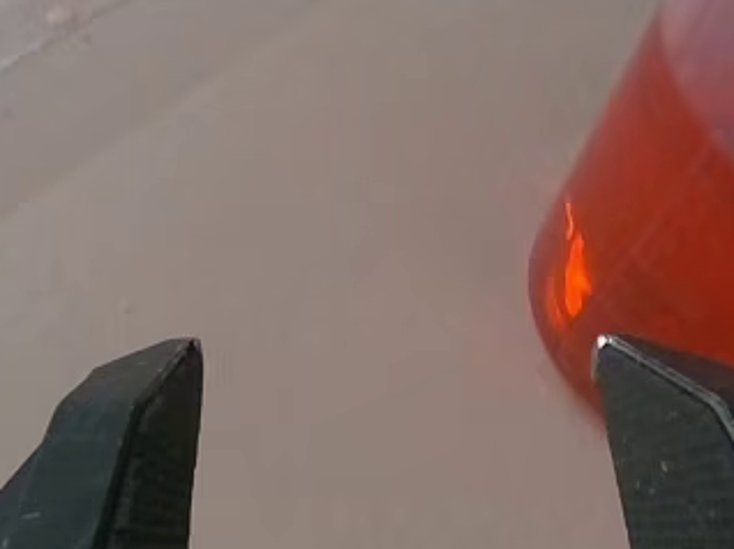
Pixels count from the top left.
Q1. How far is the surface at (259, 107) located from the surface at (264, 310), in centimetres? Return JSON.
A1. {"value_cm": 5.9}

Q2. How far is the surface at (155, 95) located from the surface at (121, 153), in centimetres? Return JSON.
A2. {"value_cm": 2.0}

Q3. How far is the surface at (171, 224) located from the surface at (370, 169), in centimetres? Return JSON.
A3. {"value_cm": 4.9}

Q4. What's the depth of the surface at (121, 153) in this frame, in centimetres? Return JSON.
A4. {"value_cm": 21.0}

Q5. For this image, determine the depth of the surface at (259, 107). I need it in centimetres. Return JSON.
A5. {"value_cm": 22.5}

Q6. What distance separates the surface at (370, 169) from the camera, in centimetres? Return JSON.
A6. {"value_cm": 21.9}

